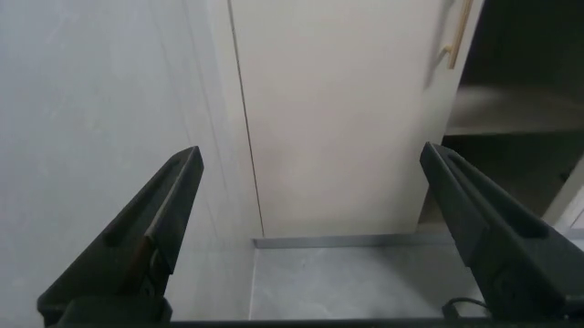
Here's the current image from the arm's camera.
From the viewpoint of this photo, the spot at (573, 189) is 64.4 centimeters away.
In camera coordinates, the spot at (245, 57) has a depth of 44.5 centimeters.
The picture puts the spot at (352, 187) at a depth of 62.0 centimeters.
